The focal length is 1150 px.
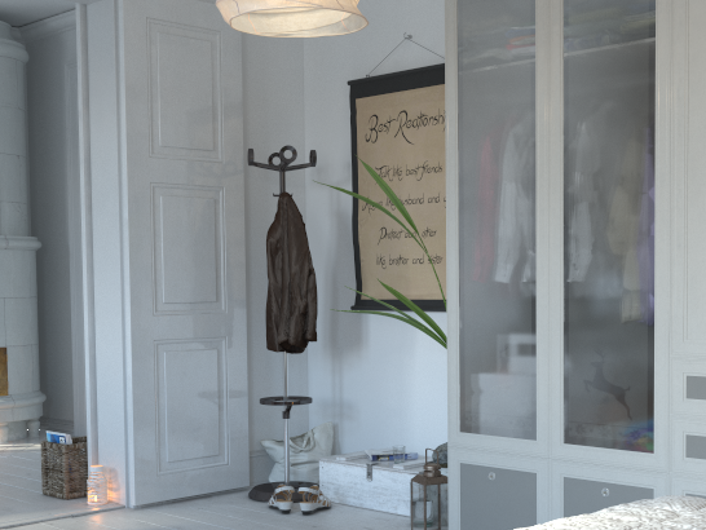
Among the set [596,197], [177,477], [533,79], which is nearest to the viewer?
[177,477]

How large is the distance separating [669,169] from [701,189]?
0.13 meters

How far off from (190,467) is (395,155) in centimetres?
177

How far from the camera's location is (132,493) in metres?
5.18

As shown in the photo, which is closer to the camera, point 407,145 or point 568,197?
point 407,145

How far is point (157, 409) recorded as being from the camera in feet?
17.3

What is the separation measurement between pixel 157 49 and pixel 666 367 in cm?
284

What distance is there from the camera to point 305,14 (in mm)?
2716

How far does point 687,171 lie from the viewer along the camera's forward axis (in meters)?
3.63

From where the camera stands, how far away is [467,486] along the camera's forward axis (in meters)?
4.28

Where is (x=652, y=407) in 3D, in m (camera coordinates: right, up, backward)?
(1.68, -0.80, -6.34)

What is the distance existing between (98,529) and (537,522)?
1.89m

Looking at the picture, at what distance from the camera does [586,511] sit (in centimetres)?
389

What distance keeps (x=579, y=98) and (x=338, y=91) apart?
1944 millimetres

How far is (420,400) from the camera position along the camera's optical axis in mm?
5452

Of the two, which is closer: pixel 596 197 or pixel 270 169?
pixel 270 169

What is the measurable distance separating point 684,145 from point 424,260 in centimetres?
193

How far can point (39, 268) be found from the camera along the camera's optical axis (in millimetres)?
8213

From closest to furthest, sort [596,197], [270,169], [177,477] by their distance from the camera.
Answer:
1. [177,477]
2. [270,169]
3. [596,197]

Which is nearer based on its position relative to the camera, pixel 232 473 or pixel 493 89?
pixel 232 473

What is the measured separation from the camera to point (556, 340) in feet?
13.1

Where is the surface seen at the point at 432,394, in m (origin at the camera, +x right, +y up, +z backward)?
(0.38, -0.62, -5.40)

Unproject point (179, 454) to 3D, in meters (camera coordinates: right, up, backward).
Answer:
(-0.81, -0.89, -5.34)
